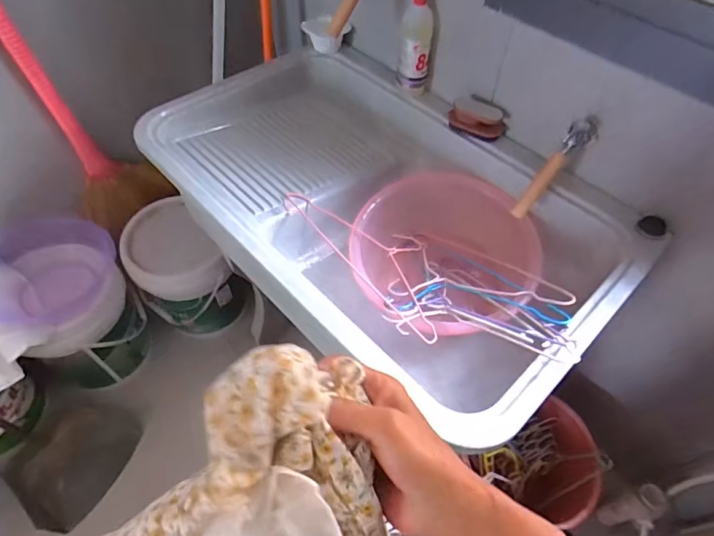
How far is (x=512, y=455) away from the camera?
103.4 centimetres

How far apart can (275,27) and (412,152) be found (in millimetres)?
697

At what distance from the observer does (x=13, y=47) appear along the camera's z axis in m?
0.952

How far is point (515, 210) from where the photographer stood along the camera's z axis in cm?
81.3

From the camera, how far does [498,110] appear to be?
883 millimetres

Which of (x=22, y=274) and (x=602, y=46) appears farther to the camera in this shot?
(x=22, y=274)

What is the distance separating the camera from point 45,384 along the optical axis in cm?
129.7

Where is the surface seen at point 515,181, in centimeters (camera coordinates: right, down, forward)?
(31.5, -17.2, 88.0)

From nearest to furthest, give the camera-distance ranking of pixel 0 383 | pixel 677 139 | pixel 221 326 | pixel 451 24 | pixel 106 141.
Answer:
pixel 677 139, pixel 451 24, pixel 0 383, pixel 106 141, pixel 221 326

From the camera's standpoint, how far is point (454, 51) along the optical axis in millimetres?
900

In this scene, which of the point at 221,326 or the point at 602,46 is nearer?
the point at 602,46

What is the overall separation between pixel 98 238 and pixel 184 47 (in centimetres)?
53.6

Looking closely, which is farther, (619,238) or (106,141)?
(106,141)

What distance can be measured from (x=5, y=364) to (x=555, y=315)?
1219 mm

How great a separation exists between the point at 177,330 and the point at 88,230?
41.1 cm

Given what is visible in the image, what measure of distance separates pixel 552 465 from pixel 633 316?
460 mm

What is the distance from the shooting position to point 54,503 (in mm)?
1205

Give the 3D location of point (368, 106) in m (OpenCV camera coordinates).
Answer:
(0.028, -0.382, 1.061)

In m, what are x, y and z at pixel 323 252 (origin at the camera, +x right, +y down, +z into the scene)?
(-0.067, -0.031, 0.935)

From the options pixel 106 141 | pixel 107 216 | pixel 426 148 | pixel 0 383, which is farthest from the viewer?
pixel 107 216

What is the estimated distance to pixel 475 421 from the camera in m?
0.579

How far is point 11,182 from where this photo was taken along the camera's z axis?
1106mm

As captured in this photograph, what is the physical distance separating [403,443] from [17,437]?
134.1cm
